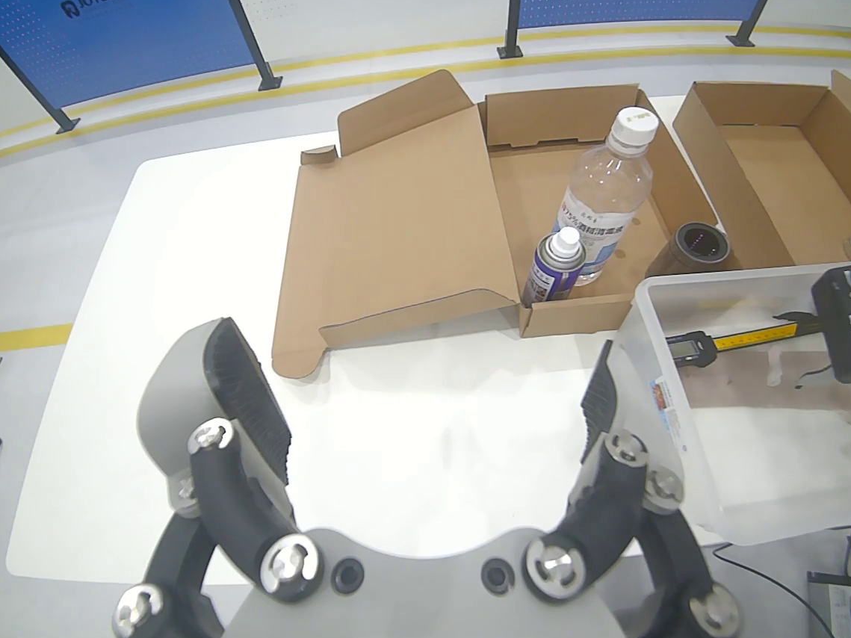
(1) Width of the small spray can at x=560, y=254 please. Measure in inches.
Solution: My estimate is 1.6 in.
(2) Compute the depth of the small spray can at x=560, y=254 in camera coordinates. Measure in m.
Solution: Its depth is about 0.303 m.
